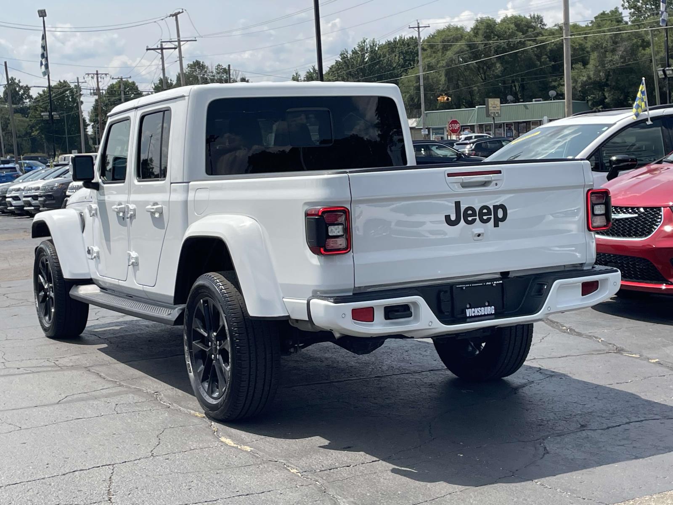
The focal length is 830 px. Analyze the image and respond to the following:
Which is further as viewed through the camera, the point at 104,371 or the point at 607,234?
the point at 607,234

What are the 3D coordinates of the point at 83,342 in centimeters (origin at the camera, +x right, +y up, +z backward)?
(-231, -83, -757)

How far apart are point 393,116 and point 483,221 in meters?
2.02

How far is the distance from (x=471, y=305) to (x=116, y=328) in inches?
189

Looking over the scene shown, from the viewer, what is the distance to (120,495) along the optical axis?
3.91 meters

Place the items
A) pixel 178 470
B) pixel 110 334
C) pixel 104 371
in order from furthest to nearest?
pixel 110 334 > pixel 104 371 > pixel 178 470

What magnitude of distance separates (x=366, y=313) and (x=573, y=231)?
4.95 feet

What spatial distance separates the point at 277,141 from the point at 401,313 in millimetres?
2021

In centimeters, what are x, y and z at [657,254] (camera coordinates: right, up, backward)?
(290, -2, -748)

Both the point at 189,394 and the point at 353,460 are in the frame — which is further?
the point at 189,394

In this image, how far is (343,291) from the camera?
425 centimetres

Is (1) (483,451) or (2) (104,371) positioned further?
(2) (104,371)

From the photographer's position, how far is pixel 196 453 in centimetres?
446

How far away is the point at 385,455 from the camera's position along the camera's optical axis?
4.43 m

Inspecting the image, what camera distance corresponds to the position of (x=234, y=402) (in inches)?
188

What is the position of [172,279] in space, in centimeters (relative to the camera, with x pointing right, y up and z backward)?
(-110, -18, -554)

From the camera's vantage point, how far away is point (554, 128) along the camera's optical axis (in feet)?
34.8

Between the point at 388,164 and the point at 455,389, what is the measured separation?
1733mm

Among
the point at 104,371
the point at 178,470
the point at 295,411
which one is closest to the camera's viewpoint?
the point at 178,470

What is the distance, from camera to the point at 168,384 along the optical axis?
237 inches

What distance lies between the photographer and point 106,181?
6699mm

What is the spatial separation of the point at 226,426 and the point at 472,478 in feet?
5.21

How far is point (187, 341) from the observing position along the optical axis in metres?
5.29
